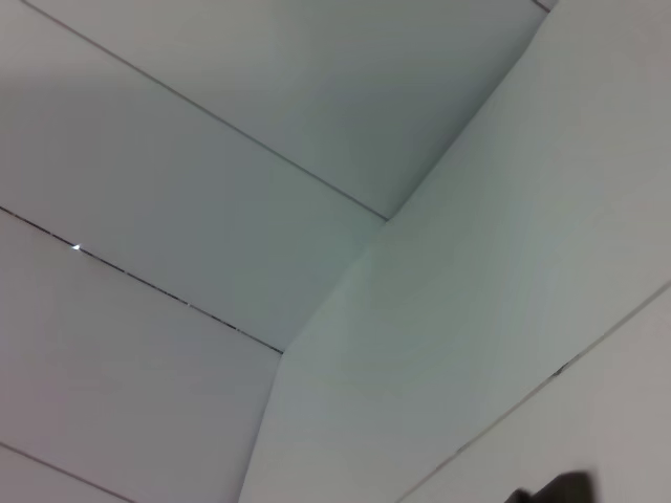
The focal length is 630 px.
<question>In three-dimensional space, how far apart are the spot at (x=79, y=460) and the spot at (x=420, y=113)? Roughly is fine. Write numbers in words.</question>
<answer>Sixty-nine centimetres.</answer>
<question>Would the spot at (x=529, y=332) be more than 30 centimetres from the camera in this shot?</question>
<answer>Yep.</answer>
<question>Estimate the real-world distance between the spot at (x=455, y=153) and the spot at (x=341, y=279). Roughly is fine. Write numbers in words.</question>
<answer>Thirty-two centimetres.</answer>
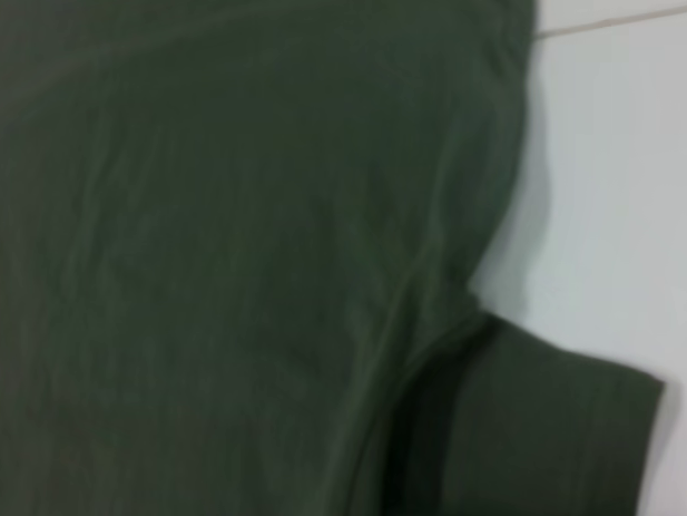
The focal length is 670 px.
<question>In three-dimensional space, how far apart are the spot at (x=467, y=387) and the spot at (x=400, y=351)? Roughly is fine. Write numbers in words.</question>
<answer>Three centimetres.</answer>
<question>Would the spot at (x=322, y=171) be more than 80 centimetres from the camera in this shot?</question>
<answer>Nope.</answer>
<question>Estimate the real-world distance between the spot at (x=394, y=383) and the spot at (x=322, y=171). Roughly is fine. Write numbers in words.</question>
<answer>Twelve centimetres.</answer>
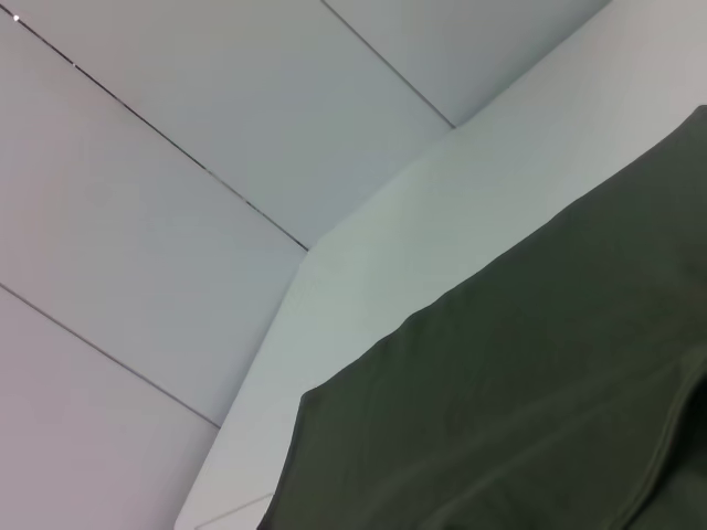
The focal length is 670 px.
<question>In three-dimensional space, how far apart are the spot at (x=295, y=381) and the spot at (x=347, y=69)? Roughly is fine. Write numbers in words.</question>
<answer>Forty-four centimetres.</answer>
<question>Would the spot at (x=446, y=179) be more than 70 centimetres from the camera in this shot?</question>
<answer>Yep.</answer>
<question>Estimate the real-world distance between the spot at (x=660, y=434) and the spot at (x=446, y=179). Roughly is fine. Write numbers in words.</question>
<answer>Fifty-six centimetres.</answer>
